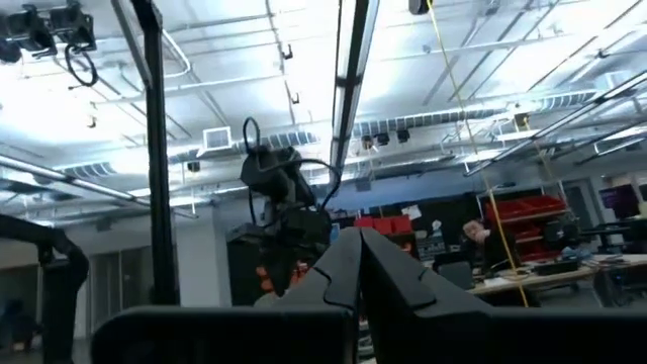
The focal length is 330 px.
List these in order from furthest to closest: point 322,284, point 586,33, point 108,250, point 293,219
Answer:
1. point 108,250
2. point 586,33
3. point 293,219
4. point 322,284

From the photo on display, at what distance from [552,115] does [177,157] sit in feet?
15.494

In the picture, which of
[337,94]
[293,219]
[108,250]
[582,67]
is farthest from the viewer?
[108,250]

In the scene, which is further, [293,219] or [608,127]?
[608,127]

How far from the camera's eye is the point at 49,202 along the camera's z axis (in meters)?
4.301

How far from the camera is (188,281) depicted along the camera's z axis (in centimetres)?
419.0

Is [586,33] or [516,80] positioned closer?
[586,33]

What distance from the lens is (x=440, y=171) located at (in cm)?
443.5

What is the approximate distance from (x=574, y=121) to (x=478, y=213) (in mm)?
1729

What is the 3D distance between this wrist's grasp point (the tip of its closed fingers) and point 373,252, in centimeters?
2.4

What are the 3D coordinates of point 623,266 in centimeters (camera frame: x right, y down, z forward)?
(207.5, 56.9, 225.3)

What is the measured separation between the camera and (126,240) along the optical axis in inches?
169.70

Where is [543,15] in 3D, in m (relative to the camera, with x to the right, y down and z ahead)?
(1.872, -1.448, 2.773)

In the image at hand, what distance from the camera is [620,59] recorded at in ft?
11.335

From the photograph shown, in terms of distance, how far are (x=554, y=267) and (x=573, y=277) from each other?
0.141 meters

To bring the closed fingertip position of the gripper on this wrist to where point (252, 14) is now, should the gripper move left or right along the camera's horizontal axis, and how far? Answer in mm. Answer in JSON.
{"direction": "left", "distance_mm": 541}

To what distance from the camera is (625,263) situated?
2296 mm

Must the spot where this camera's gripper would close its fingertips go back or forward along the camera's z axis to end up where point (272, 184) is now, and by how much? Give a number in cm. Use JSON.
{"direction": "forward", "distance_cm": 41.5}

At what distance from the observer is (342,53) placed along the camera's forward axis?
1.773 m

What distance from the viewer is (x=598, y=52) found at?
3.317 meters

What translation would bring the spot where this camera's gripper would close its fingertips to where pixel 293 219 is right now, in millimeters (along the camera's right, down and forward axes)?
(-61, 39, 424)

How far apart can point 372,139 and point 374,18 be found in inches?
104.34

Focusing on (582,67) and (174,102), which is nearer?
(174,102)

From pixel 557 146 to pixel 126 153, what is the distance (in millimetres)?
5504

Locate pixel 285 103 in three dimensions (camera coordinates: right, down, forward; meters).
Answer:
(-0.413, -0.848, 3.427)

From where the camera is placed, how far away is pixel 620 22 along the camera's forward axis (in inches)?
117.28

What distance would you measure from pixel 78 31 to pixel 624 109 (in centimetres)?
589.6
